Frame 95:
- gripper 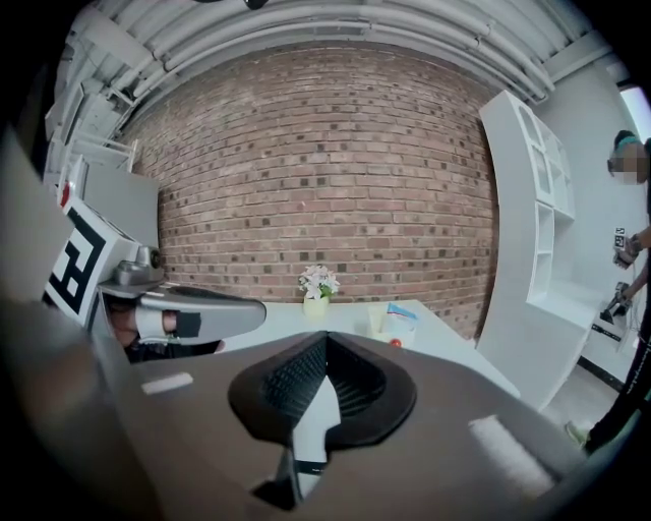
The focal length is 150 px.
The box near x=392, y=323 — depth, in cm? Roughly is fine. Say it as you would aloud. Thirty-six centimetres.
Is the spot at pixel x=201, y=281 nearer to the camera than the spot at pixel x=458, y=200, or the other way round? The spot at pixel x=458, y=200.
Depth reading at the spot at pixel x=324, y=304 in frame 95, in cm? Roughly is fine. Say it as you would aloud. Sixty centimetres.
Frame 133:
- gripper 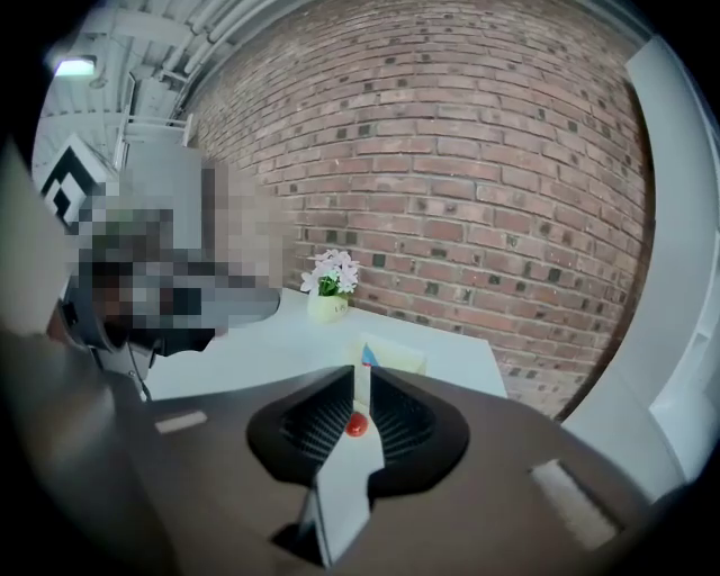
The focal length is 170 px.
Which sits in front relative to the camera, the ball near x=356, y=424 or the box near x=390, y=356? The ball.
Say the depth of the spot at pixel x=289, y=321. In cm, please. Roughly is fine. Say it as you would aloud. Forty-six centimetres.
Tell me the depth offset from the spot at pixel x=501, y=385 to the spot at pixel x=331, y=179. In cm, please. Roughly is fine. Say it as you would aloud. Twenty-three centimetres.
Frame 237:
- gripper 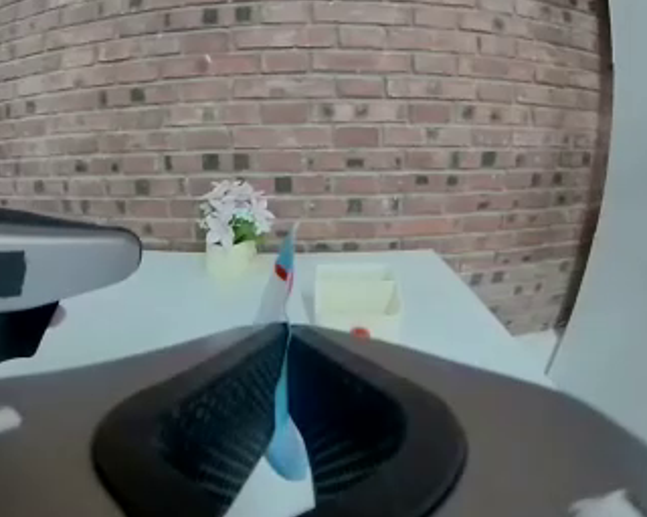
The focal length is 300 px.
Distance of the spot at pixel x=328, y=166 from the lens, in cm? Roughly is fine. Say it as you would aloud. Seventy centimetres.
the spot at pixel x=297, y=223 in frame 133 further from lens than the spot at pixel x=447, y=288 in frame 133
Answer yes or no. Yes.
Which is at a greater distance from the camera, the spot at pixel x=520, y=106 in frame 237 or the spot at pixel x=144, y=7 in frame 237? The spot at pixel x=520, y=106 in frame 237.
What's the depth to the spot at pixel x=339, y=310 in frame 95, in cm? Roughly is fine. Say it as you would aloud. Sixty-four centimetres.
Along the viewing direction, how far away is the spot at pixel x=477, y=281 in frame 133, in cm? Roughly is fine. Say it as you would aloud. Forty-two centimetres.
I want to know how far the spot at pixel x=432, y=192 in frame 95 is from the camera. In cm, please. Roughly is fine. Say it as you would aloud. Sixty-five centimetres.
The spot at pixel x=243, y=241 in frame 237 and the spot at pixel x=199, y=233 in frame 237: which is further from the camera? The spot at pixel x=199, y=233 in frame 237.
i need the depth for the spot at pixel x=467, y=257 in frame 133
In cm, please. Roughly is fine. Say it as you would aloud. Forty-two centimetres.
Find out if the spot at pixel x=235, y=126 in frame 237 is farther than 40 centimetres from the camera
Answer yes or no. Yes.
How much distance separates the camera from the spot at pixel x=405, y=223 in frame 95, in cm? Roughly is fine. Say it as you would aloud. Sixty-eight centimetres.
